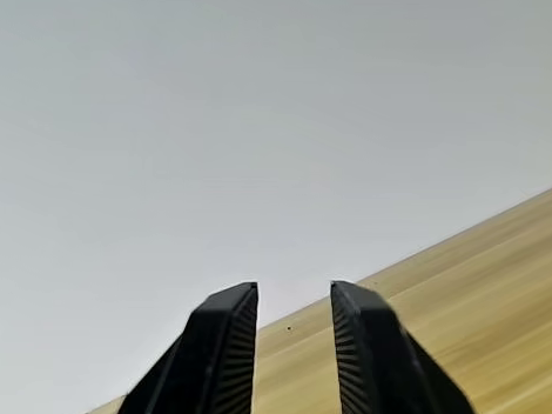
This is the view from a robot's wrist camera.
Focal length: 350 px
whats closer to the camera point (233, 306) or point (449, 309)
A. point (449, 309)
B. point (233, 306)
B

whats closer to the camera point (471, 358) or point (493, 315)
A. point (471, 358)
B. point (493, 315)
A

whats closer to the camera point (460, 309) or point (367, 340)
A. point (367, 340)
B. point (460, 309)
A

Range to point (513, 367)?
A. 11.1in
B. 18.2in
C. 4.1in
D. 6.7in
A

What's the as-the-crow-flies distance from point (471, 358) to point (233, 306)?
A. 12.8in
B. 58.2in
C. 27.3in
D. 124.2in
A

